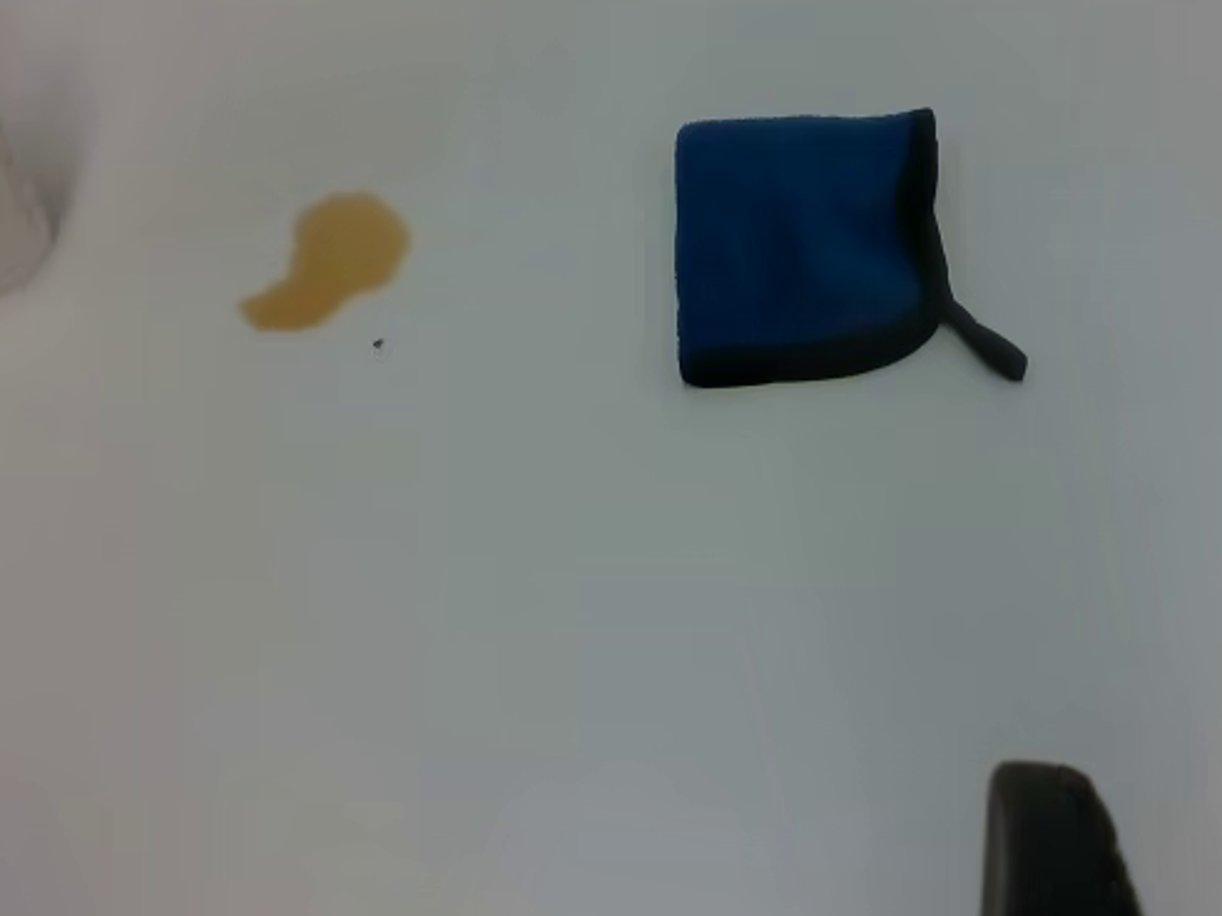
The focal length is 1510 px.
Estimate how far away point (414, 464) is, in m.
0.57
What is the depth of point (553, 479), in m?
0.56
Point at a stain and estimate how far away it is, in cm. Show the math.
Location: (334, 260)
Edge pixels: (239, 312), (398, 214)
Size in the image = √((398 - 239)² + (312 - 214)²) = 187 px
Actual size ≈ 7.5 cm
Depth = focal length × actual size / size in the image = 1510 × 7.5 / 187 = 60.6 cm
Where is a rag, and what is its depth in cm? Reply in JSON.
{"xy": [800, 250], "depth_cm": 59.5}
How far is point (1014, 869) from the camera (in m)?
0.10
